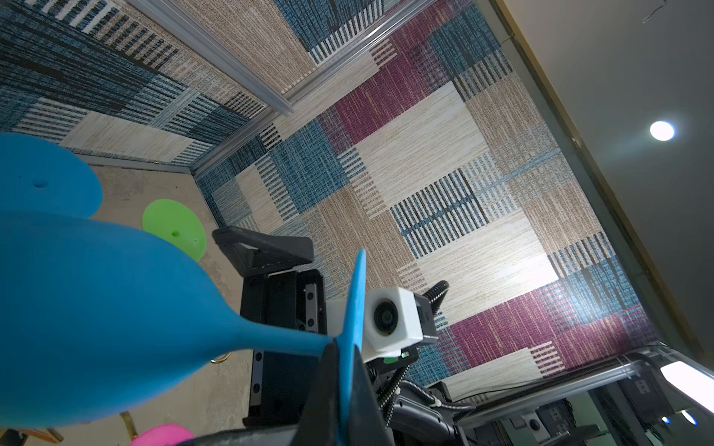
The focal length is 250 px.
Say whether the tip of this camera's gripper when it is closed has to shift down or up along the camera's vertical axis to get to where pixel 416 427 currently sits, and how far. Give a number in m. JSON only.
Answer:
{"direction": "down", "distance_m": 0.243}

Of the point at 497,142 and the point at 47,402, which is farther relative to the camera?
the point at 497,142

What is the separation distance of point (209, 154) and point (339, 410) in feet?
3.00

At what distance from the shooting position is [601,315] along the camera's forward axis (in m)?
0.64

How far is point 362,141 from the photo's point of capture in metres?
0.73

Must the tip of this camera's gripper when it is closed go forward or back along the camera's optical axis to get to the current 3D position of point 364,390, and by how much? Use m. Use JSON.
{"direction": "back", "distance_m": 0.022}

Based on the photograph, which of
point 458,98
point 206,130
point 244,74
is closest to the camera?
point 244,74

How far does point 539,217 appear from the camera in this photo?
25.22 inches

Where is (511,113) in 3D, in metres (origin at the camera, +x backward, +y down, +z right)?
(-0.637, -0.243, 0.431)

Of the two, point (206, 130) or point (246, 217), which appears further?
point (246, 217)

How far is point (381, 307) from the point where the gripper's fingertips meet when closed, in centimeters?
8.2

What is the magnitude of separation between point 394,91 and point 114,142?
707mm

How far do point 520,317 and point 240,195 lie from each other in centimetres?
90.5

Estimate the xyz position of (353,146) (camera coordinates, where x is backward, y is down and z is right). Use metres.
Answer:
(-0.742, -0.192, 0.032)

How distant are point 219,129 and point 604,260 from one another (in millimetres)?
1087

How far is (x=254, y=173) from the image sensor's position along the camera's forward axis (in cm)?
82.8

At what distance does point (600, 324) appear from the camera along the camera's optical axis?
638mm

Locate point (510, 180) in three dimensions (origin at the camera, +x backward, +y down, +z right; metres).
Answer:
(-0.648, -0.086, 0.436)

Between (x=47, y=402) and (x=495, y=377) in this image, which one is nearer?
(x=47, y=402)

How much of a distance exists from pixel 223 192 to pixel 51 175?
0.68 m

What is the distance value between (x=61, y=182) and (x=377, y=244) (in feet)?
2.12

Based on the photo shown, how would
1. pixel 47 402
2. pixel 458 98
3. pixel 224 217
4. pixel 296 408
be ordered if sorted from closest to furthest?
pixel 47 402 < pixel 296 408 < pixel 458 98 < pixel 224 217

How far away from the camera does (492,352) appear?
0.70 meters

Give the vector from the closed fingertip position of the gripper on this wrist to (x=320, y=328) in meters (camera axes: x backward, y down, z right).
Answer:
(-0.114, 0.037, -0.018)

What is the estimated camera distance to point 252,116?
2.566ft

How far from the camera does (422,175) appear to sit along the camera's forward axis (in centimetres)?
70.1

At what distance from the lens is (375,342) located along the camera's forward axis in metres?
0.17
